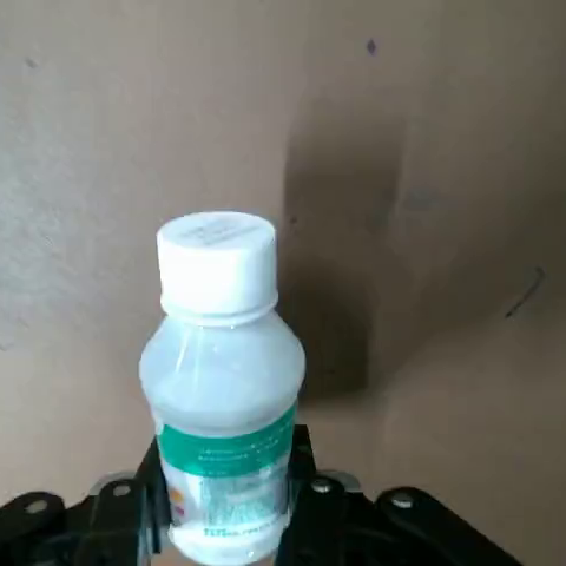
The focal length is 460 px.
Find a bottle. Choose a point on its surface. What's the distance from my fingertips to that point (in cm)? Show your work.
Where the fingertips would meet: pixel (235, 445), depth ≈ 15.6 cm
Bottle: pixel (221, 364), depth ≈ 10.4 cm
Forward = object depth - fingertip depth = 10.4 - 15.6 = -5.2 cm
Right of the fingertips ≈ -0.1 cm
Down from the fingertips ≈ -3.6 cm
Total distance = √(forward² + right² + down²) = √((-5.2)² + (-0.1)² + (-3.6)²) = 6.3 cm
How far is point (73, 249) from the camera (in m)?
0.16
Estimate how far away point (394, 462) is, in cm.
19.2
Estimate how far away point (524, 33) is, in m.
0.13
